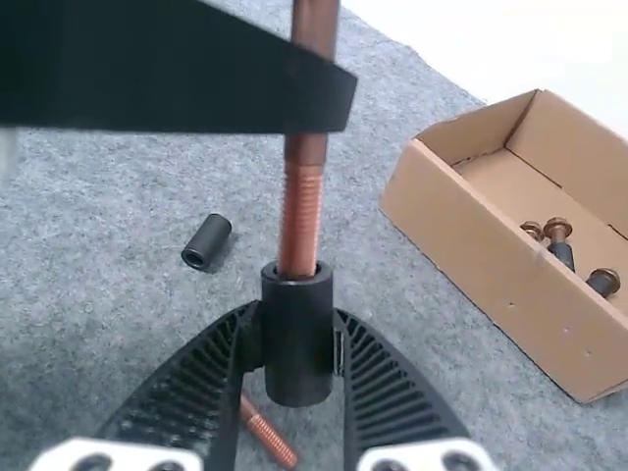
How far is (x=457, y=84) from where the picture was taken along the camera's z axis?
0.501 meters

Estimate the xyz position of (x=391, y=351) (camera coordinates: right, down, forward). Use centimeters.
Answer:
(1.6, 2.8, 10.6)

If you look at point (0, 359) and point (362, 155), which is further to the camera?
point (362, 155)

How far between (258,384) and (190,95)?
0.201 meters

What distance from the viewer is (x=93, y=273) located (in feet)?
0.836

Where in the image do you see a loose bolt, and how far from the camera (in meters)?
(267, 430), 0.216 meters

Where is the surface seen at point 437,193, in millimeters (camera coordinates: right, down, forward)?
(75, -28, 292)

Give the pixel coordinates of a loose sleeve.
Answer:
[207,242]

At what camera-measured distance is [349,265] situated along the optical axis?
30.1 centimetres

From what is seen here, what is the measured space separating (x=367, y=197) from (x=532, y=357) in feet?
0.524

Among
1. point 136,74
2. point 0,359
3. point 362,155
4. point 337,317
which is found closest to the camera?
point 136,74

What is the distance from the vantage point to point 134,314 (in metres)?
0.246

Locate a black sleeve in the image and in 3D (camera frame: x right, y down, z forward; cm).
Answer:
(295, 368), at (-0.8, 3.7, 12.2)

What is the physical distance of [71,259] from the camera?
0.257 metres

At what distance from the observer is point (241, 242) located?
0.961 ft

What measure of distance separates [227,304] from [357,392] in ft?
0.590

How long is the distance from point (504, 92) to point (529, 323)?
295mm

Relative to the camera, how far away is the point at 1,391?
207mm

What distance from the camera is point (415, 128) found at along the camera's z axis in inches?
16.73

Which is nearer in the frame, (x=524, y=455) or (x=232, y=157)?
(x=524, y=455)
